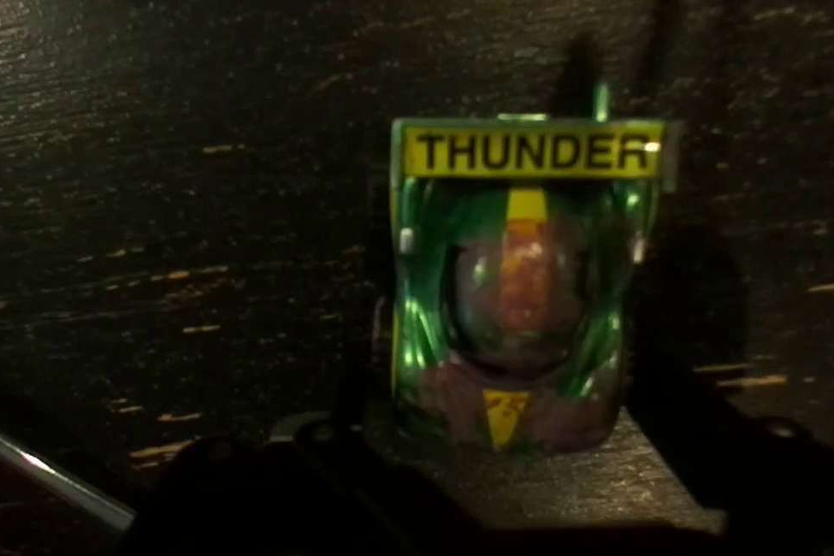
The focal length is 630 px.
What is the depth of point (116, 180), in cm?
17.0
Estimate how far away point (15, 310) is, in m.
0.178
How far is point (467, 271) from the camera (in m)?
0.125
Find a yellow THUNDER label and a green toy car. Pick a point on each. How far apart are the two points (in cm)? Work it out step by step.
Yellow THUNDER label: pixel (601, 150), depth ≈ 11.7 cm
Green toy car: pixel (525, 191), depth ≈ 12.1 cm
Gap in the image plane ≈ 1.5 cm
Depth gap = 12.1 - 11.7 = 0.4 cm
Total distance = √(gap in the image plane² + depth gap²) = √(1.5² + 0.4²) = 1.6 cm
